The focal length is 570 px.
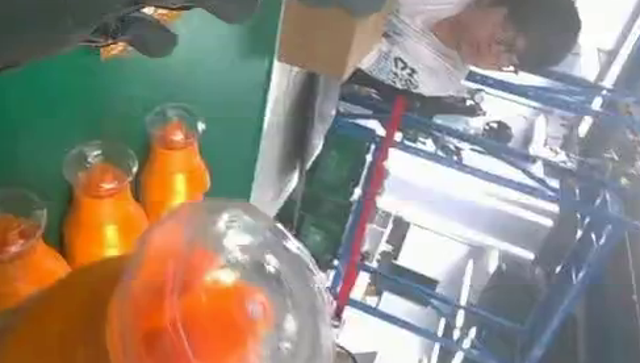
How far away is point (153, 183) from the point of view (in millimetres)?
591

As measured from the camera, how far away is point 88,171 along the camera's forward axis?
1.565 feet

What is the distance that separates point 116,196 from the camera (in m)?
0.487

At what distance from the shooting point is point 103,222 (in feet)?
1.591

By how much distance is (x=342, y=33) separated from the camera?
910mm

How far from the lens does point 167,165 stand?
23.08 inches

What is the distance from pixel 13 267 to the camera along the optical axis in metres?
0.377
